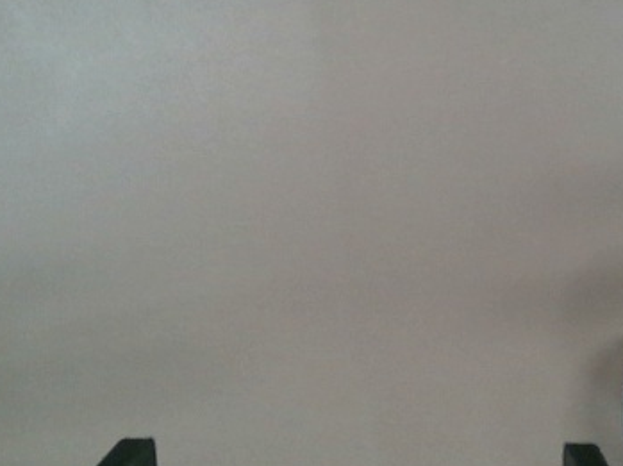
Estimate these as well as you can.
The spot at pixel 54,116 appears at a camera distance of 515 millimeters.
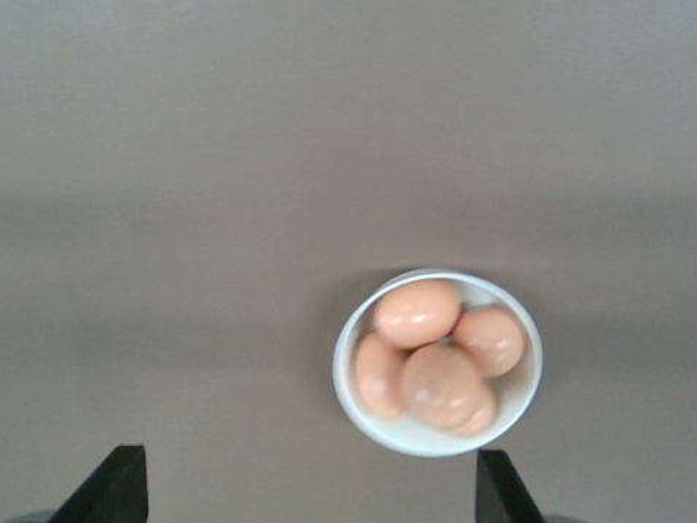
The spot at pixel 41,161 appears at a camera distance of 345 millimeters.
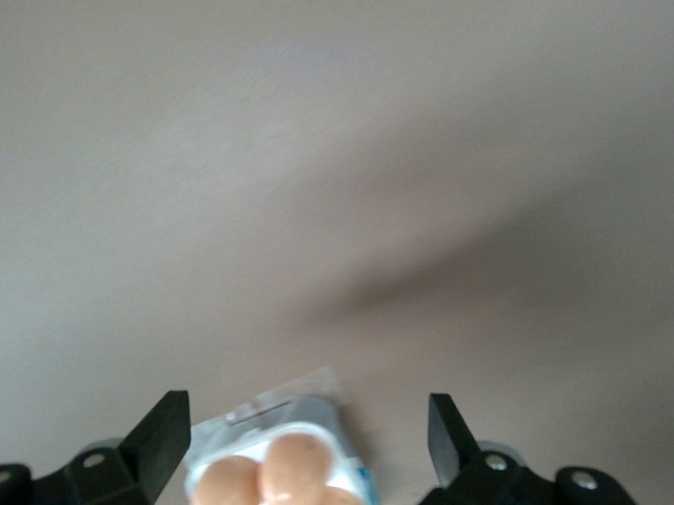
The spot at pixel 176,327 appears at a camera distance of 268 millimeters.
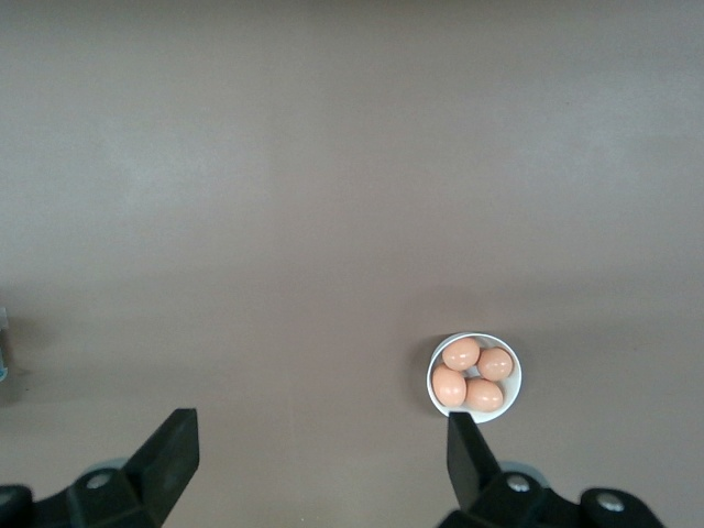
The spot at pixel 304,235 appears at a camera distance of 548 millimeters.
